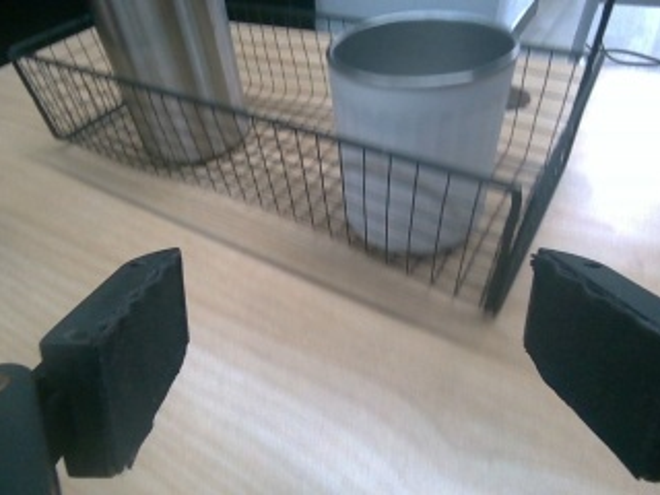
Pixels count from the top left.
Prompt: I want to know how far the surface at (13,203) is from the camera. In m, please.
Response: Around 0.323 metres

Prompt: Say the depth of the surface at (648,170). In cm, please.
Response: Around 29.2 centimetres

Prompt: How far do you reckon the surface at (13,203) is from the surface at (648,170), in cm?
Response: Around 44.1 centimetres

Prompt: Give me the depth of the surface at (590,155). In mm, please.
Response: Around 308 millimetres

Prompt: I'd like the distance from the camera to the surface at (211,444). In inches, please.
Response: Around 7.3 inches

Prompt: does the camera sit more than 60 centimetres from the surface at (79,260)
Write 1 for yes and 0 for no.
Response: 0

